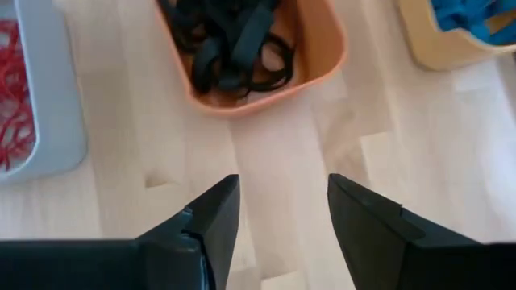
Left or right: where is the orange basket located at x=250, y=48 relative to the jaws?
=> left
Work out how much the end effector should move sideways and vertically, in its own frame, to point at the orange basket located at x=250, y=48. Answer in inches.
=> 0.7 left and 2.1 up
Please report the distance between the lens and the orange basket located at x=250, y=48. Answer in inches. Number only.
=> 9.1
